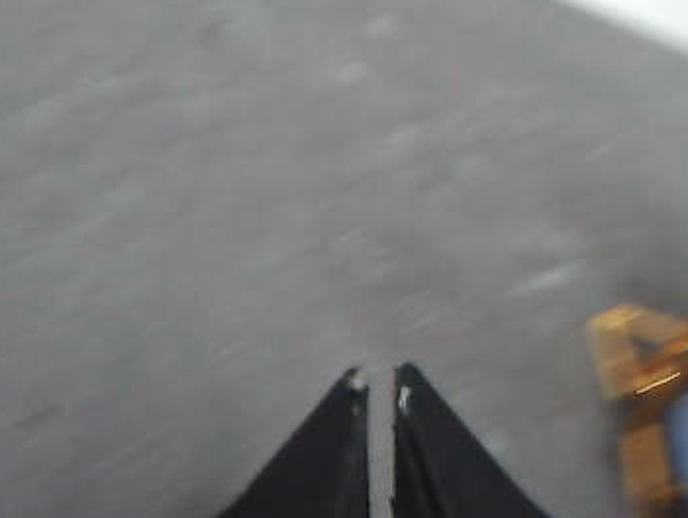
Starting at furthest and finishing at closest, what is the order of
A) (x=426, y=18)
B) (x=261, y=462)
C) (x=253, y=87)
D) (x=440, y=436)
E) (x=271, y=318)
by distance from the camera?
1. (x=426, y=18)
2. (x=253, y=87)
3. (x=271, y=318)
4. (x=261, y=462)
5. (x=440, y=436)

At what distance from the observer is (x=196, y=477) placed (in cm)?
26.9

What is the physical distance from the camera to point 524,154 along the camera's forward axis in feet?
1.636

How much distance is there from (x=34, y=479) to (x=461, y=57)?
1.316 ft

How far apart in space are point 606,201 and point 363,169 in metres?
0.159

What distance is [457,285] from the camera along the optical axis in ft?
1.264

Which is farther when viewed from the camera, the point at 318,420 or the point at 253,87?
the point at 253,87

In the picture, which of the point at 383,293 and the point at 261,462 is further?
the point at 383,293

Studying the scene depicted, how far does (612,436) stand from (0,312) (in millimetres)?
230

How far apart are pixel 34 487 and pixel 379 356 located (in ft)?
0.433

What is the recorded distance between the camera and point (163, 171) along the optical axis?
0.362m

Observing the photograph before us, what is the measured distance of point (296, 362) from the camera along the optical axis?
1.038 ft

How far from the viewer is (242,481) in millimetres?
274

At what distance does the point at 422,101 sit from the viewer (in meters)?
0.499

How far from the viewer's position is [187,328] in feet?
1.009

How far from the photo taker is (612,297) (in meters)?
0.428

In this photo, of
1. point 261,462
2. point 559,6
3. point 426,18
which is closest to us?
point 261,462

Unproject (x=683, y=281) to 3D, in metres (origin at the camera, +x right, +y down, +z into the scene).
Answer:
(0.179, 0.012, 0.468)

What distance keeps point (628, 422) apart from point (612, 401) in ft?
0.034

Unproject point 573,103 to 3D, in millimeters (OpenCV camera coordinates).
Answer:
(153, -104, 583)

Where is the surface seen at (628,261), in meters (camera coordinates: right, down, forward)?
(0.147, 0.002, 0.458)

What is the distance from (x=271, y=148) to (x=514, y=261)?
0.125 metres

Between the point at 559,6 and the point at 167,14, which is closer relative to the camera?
the point at 167,14
